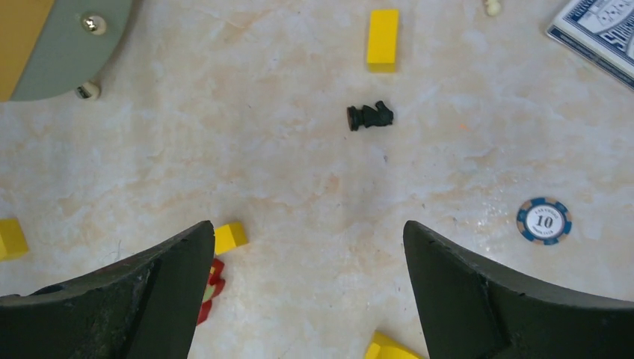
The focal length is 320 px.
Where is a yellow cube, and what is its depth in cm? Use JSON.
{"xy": [383, 18], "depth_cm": 29.1}
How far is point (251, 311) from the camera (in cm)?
34.0
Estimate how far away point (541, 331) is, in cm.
5.9
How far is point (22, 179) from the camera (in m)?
0.44
